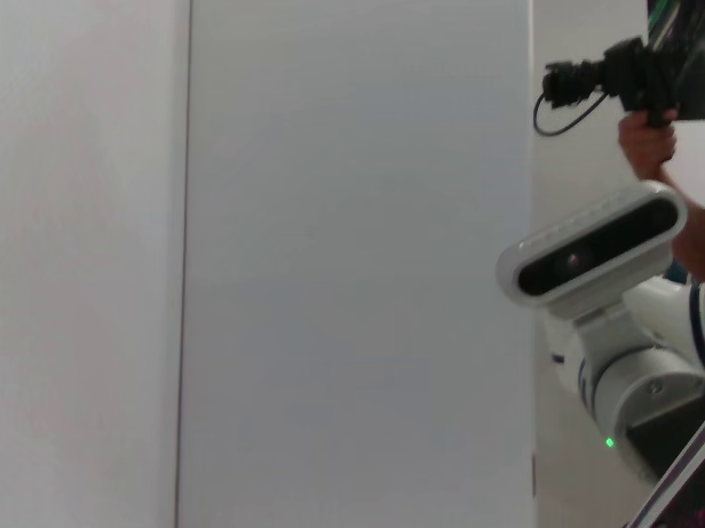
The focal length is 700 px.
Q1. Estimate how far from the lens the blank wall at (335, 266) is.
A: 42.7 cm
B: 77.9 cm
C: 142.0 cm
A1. B

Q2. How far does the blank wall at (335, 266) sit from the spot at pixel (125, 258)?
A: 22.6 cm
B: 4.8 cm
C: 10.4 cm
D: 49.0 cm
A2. A

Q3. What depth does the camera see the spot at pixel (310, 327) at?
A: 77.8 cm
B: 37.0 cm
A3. A

